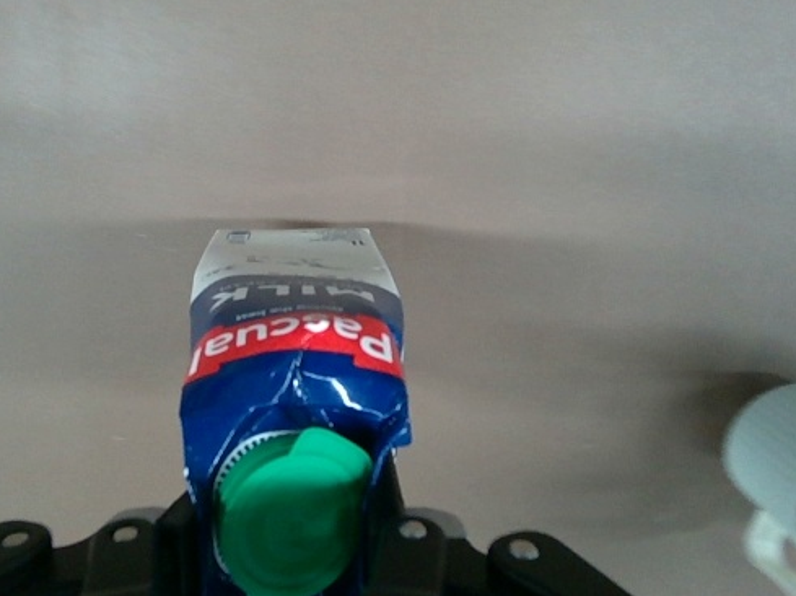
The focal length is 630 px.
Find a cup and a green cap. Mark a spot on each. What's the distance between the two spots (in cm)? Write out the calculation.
Cup: at (790, 443), depth ≈ 31.3 cm
Green cap: at (292, 492), depth ≈ 12.5 cm
Offset across the image ≈ 23.8 cm
Depth offset = 31.3 - 12.5 = 18.8 cm
Distance = √(offset across the image² + depth offset²) = √(23.8² + 18.8²) = 30.3 cm
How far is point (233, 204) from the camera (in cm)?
35.5
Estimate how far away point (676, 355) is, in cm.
36.6
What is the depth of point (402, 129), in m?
0.342
